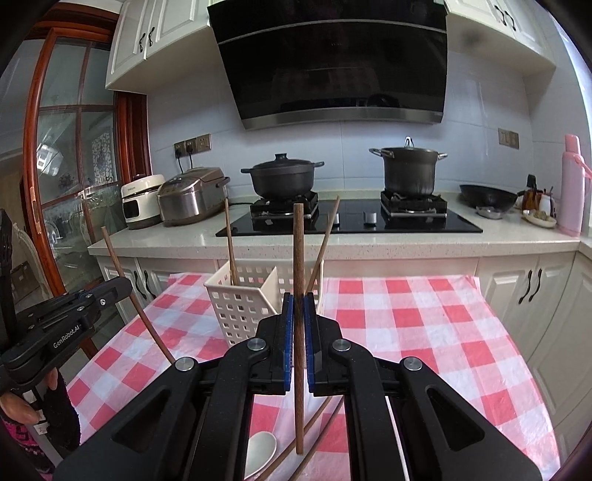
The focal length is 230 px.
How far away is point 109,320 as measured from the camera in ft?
3.73

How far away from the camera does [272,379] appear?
6.7 cm

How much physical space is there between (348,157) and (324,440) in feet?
3.45

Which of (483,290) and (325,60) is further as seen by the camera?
(325,60)

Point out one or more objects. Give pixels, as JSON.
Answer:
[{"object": "white spoon", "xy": [261, 451]}]

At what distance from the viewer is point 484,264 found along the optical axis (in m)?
0.48

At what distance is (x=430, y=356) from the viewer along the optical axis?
0.29 m

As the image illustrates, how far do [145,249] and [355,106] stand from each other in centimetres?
97.5

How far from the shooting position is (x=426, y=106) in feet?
2.40

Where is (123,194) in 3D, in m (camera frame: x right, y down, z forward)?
(-0.864, -0.247, 0.869)

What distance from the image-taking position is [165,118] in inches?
42.12

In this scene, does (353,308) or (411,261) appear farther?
(411,261)

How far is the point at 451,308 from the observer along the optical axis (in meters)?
0.38

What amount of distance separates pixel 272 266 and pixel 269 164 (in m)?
0.51

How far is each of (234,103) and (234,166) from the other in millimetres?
343

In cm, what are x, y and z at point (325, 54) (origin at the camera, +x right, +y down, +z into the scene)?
(10.5, -72.7, 64.2)

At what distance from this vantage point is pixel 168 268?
0.68 m

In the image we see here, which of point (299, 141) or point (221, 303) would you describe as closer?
point (221, 303)
